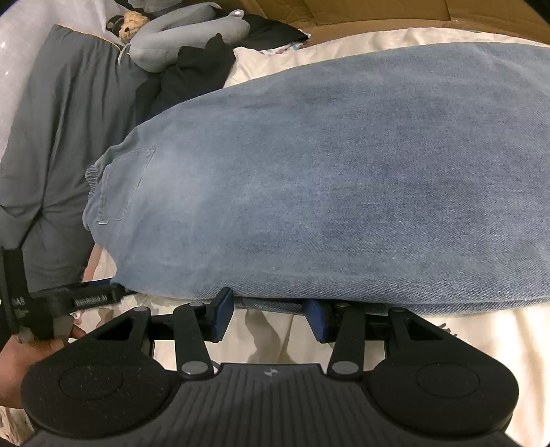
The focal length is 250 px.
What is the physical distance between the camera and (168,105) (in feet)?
1.29

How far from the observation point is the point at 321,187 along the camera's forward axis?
0.18 metres

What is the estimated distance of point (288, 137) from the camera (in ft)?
0.69

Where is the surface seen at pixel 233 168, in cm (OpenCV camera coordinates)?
(-3.7, -5.9, 24.2)

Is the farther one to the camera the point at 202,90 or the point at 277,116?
the point at 202,90

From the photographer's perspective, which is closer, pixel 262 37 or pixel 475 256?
pixel 475 256

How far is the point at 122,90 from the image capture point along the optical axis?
436 mm

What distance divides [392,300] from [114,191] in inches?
18.84

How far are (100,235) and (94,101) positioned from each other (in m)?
0.31

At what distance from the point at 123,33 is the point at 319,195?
65.7 centimetres

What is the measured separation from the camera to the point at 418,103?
0.14 metres

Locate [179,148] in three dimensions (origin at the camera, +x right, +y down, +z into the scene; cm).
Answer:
(-12.9, -11.5, 33.7)

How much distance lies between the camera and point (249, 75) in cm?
34.2

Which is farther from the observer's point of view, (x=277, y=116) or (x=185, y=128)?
(x=185, y=128)

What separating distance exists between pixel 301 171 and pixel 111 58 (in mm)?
575

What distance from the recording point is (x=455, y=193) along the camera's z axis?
4.67 inches

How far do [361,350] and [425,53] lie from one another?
0.26 m

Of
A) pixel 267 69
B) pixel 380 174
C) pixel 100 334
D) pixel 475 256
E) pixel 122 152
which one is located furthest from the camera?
pixel 122 152

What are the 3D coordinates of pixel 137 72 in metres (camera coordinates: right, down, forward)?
(-0.295, -0.347, 0.431)

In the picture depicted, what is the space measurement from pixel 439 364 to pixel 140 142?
50.9cm

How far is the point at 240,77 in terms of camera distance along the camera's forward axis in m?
0.35

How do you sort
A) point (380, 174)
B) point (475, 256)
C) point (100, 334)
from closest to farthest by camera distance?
point (100, 334) < point (475, 256) < point (380, 174)

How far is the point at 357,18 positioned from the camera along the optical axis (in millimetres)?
329
